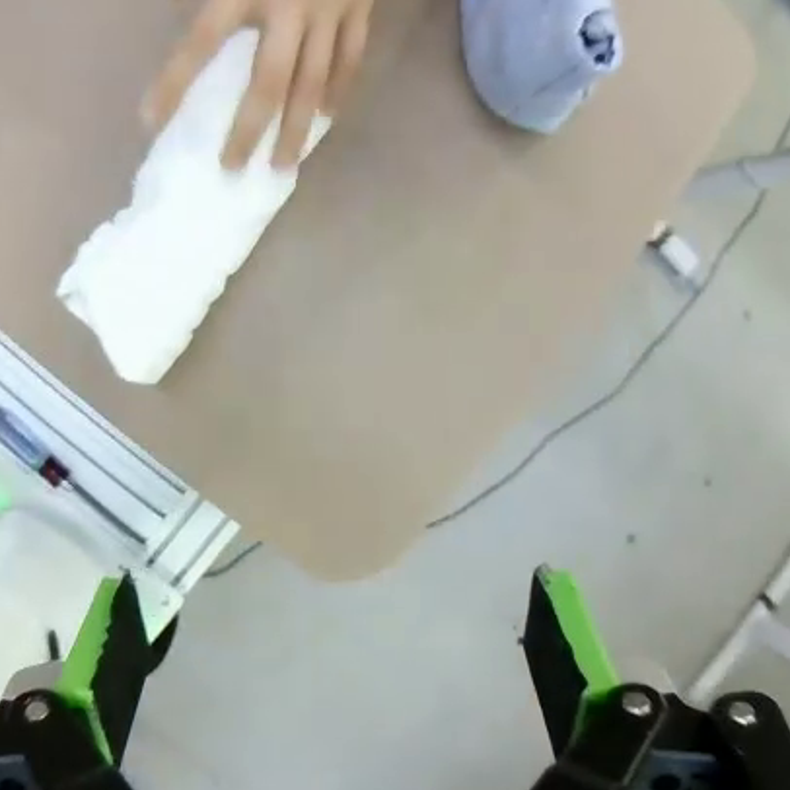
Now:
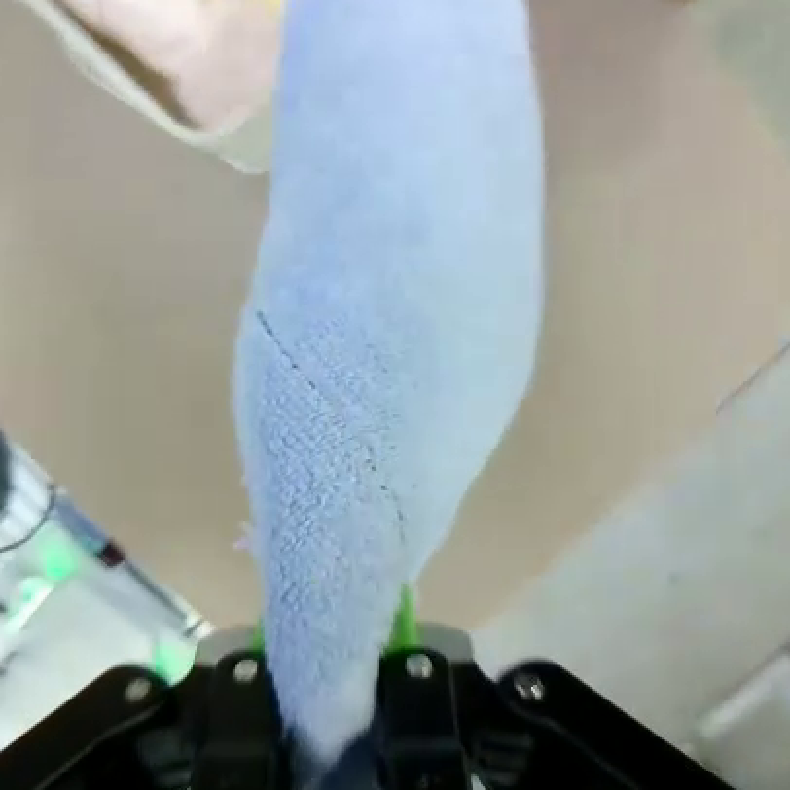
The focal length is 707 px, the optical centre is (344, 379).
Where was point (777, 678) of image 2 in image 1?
[754, 628]
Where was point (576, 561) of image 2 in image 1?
[527, 534]
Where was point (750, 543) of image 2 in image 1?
[697, 493]
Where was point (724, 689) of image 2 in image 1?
[700, 652]
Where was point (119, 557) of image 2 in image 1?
[63, 474]
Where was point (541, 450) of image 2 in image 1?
[524, 230]
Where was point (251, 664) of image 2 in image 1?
on the gripper
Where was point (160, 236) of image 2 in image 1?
[119, 47]
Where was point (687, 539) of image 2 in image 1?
[635, 497]
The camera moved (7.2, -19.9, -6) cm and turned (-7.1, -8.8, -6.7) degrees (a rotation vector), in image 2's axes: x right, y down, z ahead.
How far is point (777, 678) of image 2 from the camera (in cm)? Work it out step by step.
Match in image 1: (754, 628)
Lens distortion: too large to triangulate
Estimated depth ≈ 154.0 cm
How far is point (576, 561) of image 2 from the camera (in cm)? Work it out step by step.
Match in image 1: (527, 534)
Lens distortion: too large to triangulate
Estimated depth ≈ 152.3 cm
